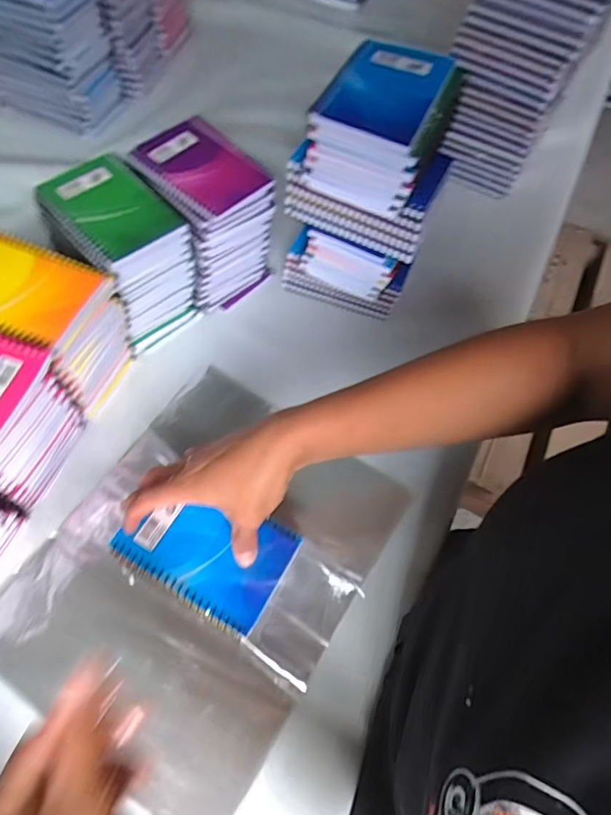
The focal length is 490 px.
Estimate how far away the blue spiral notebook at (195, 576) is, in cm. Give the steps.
Edges: (117, 531), (262, 613)
Physical size ≈ 13.3 cm
Apparent size = √((262 − 117)² + (613 − 531)²) = 167 px
Distance = focal length × physical size ÷ apparent size = 490 × 13.3 ÷ 167 = 39.0 cm
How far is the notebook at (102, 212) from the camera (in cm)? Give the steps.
Edges: (51, 235), (152, 190)
Physical size ≈ 10.3 cm
Apparent size = √((152 − 51)² + (235 − 190)²) = 111 px
Distance = focal length × physical size ÷ apparent size = 490 × 10.3 ÷ 111 = 45.5 cm
